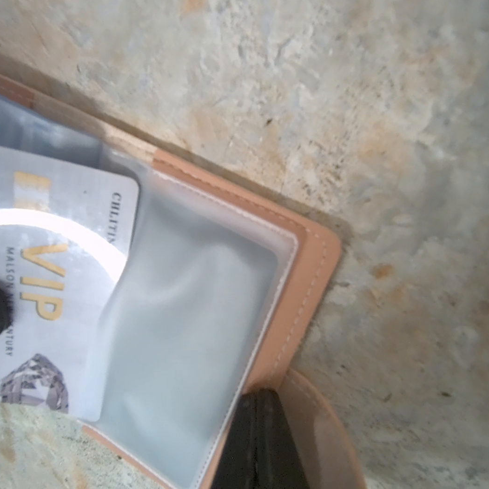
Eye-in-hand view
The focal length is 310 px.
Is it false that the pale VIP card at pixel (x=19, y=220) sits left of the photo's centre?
No
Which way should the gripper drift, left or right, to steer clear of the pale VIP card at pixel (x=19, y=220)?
Right
